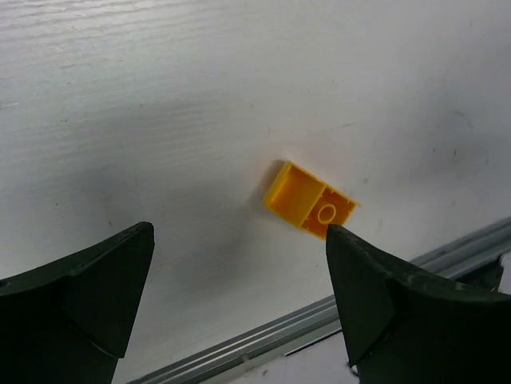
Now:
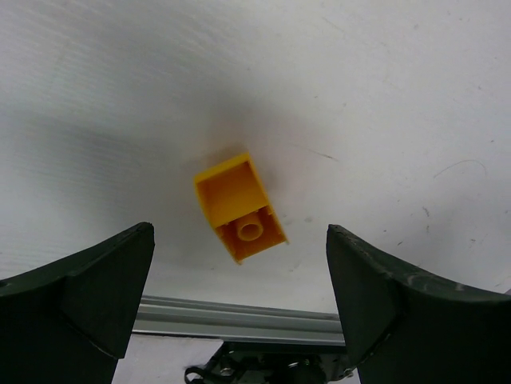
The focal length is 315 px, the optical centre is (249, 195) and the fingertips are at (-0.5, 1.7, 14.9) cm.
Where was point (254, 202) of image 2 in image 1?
[316, 190]
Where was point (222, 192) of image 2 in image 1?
[290, 198]
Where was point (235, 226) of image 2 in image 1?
[313, 216]
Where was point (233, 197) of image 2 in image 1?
[299, 197]
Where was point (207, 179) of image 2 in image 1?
[275, 198]
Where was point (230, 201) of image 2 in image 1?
[299, 201]
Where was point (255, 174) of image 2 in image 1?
[303, 171]
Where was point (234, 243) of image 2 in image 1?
[320, 229]
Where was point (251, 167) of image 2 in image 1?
[297, 168]
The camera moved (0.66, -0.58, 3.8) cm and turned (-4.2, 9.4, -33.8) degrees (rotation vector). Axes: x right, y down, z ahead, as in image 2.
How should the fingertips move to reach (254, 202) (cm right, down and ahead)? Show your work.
In image 1: (316, 190)
Lens distortion: small
Without the rotation = (316, 190) rotated by (4.2, -9.4, 33.8) degrees = (264, 191)
Shift in y = 191 − 202 = -11 px
Pixels from centre = 191 − 195 = -4 px
Depth = (focal length × move down − pixels from centre × move ahead) ÷ shift = (315 × (-0.58) − (-4) × 3.8) ÷ (-11) = (-182.7 − (-15.2)) ÷ (-11) = -167.5 ÷ (-11) = 15.2 cm
Right of the camera = (x − centre x) × depth ÷ focal length = (254 − 249) × 15.2 ÷ 315 = 0.2 cm
Down from the camera = (y − centre y) × depth ÷ focal length = (202 − 195) × 15.2 ÷ 315 = 0.3 cm
Offset = (right, down, depth) − fingertips = (0.2, 0.3, 15.2) − (-0.5, 1.7, 14.9) = (0.7, -1.4, 0.3) cm
If I closed now, would that point be between the fingertips? maybe
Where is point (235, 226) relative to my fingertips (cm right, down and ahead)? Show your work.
In image 1: (313, 216)
Lens distortion: small
Without the rotation = (313, 216) rotated by (4.2, -9.4, 33.8) degrees = (248, 211)
Shift in y = 211 − 226 = -15 px
Pixels from centre = 211 − 195 = 16 px
Depth = (focal length × move down − pixels from centre × move ahead) ÷ shift = (315 × (-0.58) − 16 × 3.8) ÷ (-15) = (-182.7 − 60.8) ÷ (-15) = -243.5 ÷ (-15) = 16.2 cm
Right of the camera = (x − centre x) × depth ÷ focal length = (235 − 249) × 16.2 ÷ 315 = -0.7 cm
Down from the camera = (y − centre y) × depth ÷ focal length = (226 − 195) × 16.2 ÷ 315 = 1.6 cm
Offset = (right, down, depth) − fingertips = (-0.7, 1.6, 16.2) − (-0.5, 1.7, 14.9) = (-0.2, -0.1, 1.3) cm
If I closed now, would that point be between the fingertips? maybe
